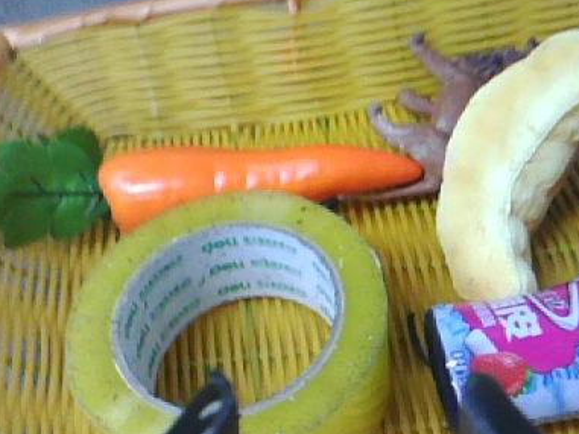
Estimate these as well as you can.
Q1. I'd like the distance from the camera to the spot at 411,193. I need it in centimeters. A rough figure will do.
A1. 34

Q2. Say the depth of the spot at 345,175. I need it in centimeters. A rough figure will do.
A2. 33

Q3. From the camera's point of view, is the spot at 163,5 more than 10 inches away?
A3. Yes.

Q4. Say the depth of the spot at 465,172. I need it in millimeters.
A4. 304

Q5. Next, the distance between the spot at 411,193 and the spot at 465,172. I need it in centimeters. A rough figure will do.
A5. 4

